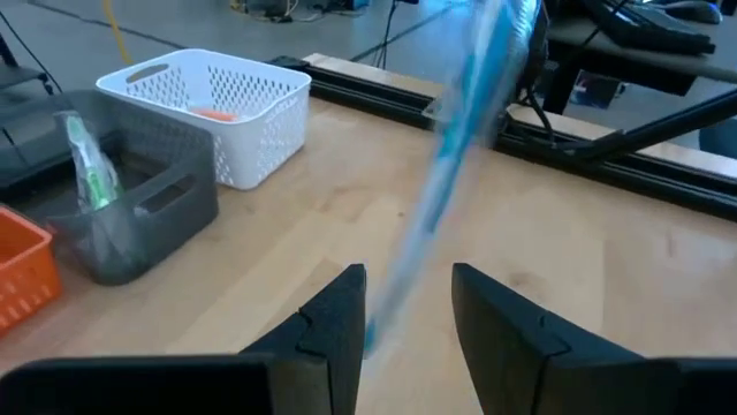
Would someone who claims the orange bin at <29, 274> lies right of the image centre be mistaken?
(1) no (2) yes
(2)
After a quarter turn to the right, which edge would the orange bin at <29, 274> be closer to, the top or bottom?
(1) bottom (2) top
(2)
